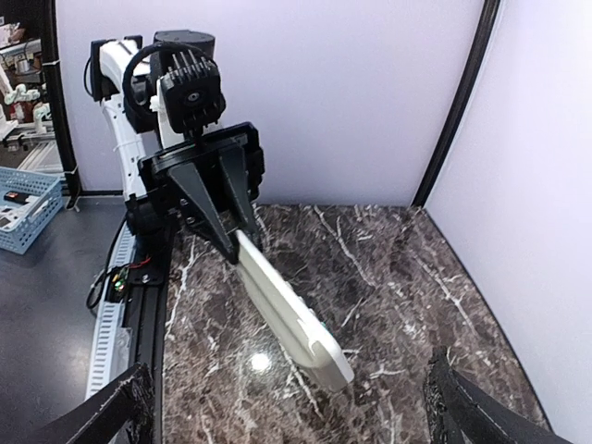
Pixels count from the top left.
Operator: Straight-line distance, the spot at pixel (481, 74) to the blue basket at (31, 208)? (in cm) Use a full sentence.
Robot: In the real scene, the spot at pixel (481, 74) and the blue basket at (31, 208) are separated by 114.3 cm, point to point.
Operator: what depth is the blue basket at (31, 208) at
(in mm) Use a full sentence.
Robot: From the viewpoint of this photo, the blue basket at (31, 208) is 540 mm away.
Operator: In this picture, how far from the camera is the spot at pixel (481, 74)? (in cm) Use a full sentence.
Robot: From where the picture was taken, the spot at pixel (481, 74) is about 67.0 cm away.
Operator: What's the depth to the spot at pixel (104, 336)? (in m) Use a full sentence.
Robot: The range from the camera to the spot at pixel (104, 336) is 0.458 m.
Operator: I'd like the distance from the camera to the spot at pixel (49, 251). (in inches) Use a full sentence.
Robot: The spot at pixel (49, 251) appears at a camera distance of 22.2 in.
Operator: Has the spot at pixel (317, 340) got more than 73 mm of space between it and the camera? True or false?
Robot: True
